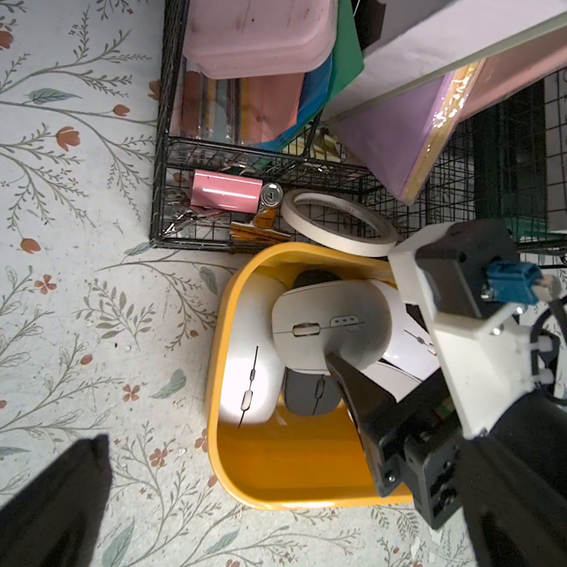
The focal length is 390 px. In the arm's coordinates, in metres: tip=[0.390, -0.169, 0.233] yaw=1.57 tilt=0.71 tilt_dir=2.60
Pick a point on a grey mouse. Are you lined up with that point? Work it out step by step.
Grey mouse: at (330, 324)
Where the gripper would land if it went straight down: (159, 343)
Offset right in the picture ≈ 0.104 m
Offset up in the picture ≈ 0.014 m
Picture right, in the arm's axes = (cos(yaw), sin(yaw)) = (cos(1.57), sin(1.57)) = (0.001, 1.000)
Picture up, in the arm's axes = (-sin(yaw), cos(yaw)) = (-1.000, 0.001)
Move = offset right × picture right + offset up × picture up = 0.104 × (0.001, 1.000) + 0.014 × (-1.000, 0.001) = (-0.014, 0.104) m
Goal = tip + move = (0.390, -0.169) + (-0.014, 0.104) = (0.376, -0.065) m
Distance to move = √((-0.014)² + 0.104²) = 0.105 m
Lined up (within 0.02 m)? 0.105 ≥ 0.02, so no
